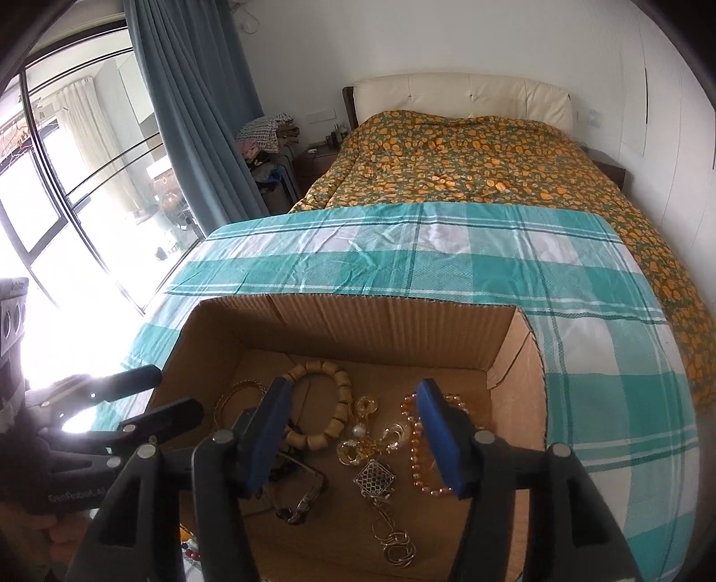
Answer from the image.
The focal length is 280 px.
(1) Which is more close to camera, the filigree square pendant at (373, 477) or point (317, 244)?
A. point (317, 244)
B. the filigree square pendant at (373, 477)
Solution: B. the filigree square pendant at (373, 477)
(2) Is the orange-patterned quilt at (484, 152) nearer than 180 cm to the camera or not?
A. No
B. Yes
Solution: B. Yes
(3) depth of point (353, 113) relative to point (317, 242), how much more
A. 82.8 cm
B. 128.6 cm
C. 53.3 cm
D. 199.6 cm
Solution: B. 128.6 cm
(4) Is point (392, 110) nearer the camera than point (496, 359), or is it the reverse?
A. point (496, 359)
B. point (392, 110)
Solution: A. point (496, 359)
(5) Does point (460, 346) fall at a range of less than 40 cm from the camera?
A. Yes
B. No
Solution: A. Yes
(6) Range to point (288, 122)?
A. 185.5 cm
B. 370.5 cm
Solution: A. 185.5 cm
